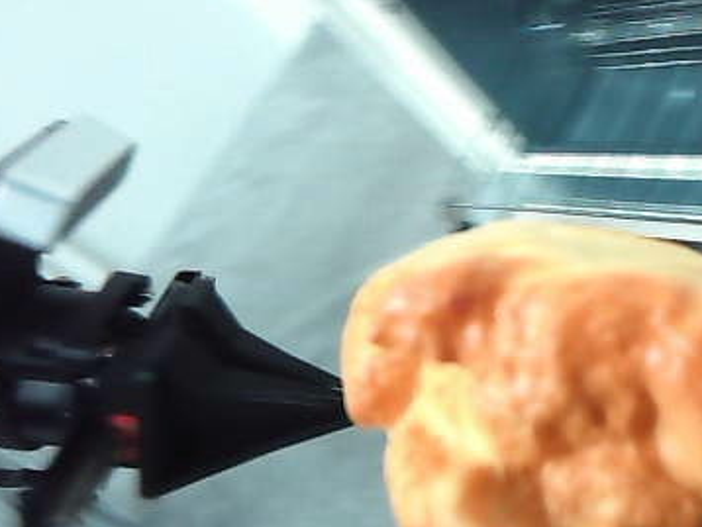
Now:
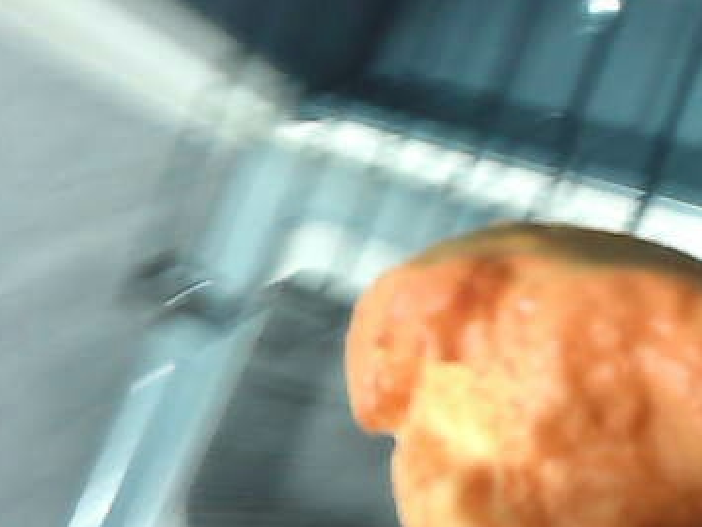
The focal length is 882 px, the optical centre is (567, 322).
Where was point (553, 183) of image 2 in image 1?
[652, 172]
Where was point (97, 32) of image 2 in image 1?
[438, 93]
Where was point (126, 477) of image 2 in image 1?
hidden
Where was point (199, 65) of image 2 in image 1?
[476, 116]
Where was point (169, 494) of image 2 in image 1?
hidden
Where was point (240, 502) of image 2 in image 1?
hidden
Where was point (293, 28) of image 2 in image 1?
[524, 108]
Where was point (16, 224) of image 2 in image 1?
[344, 261]
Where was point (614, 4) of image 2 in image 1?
[693, 93]
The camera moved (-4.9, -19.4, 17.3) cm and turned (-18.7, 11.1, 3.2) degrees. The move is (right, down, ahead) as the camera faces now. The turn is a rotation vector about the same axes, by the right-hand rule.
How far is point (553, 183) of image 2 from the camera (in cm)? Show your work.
In image 1: (652, 172)
Lens distortion: small
Corrected for the turn = (652, 172) rotated by (18.7, -11.1, -3.2) degrees = (461, -155)
Parallax in y = -155 − 183 = -338 px
Pixels from centre = -155 − 322 = -477 px
Depth = (focal length × move down − pixels from centre × move ahead) / parallax = (882 × (-19.4) − (-477) × 17.3) / (-338) = (-17110.8 − (-8252.1)) / (-338) = -8858.7 / (-338) = 26.2 cm
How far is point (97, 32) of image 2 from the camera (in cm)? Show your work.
In image 1: (438, 93)
Lens distortion: small
Corrected for the turn = (438, 93) rotated by (18.7, -11.1, -3.2) degrees = (193, -267)
Parallax in y = -267 − 32 = -299 px
Pixels from centre = -267 − 322 = -589 px
Depth = (focal length × move down − pixels from centre × move ahead) / parallax = (882 × (-19.4) − (-589) × 17.3) / (-299) = (-17110.8 − (-10189.7)) / (-299) = -6921.1 / (-299) = 23.1 cm
